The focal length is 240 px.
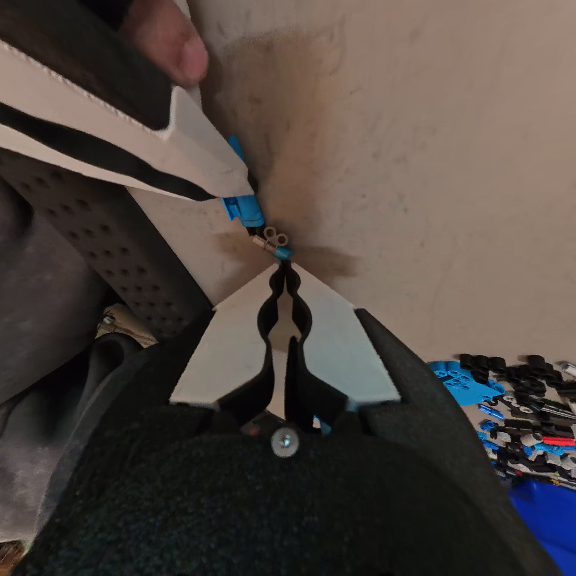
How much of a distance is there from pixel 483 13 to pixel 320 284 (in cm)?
9.4

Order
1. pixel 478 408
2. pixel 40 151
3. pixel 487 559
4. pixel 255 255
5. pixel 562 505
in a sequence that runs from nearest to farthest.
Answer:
1. pixel 487 559
2. pixel 40 151
3. pixel 255 255
4. pixel 478 408
5. pixel 562 505

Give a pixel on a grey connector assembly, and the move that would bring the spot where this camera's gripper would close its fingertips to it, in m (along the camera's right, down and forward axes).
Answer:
(276, 241), offset (-0.006, -0.013, -0.003)

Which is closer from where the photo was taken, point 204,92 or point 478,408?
point 204,92

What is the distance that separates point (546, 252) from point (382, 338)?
0.084 m

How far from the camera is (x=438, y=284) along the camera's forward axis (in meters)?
0.133

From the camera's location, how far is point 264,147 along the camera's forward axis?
116mm

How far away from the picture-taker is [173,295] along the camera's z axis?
0.236 m

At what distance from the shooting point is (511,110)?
0.252ft

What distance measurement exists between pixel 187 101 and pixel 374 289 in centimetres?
13.1

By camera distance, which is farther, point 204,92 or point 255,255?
point 255,255

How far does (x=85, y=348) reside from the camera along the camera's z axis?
30.8cm

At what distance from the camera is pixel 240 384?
68 millimetres

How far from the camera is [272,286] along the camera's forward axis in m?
0.111

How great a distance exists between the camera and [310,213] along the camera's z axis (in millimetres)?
132

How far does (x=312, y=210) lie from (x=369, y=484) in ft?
0.381

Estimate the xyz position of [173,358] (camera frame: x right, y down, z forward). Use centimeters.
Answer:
(-3.6, 2.2, 7.5)

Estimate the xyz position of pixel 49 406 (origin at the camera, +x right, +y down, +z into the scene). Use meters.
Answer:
(-0.258, 0.128, 0.262)
